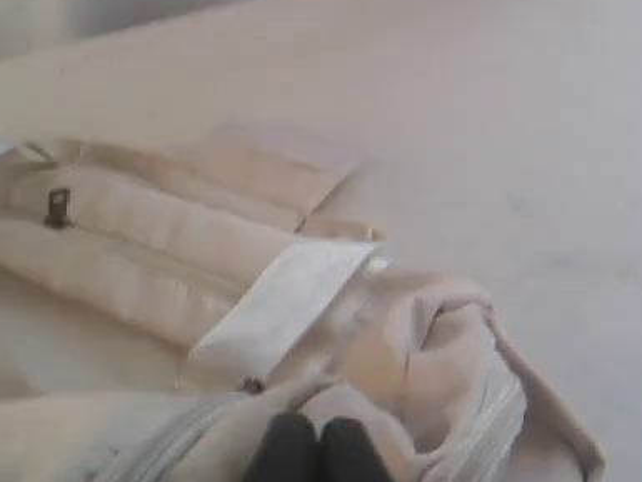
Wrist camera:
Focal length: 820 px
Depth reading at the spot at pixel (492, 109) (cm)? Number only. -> 52.0
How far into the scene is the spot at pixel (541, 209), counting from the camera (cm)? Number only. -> 45.3
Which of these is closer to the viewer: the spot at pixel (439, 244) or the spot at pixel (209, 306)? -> spot at pixel (209, 306)
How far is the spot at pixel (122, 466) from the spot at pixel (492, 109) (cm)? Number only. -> 37.6
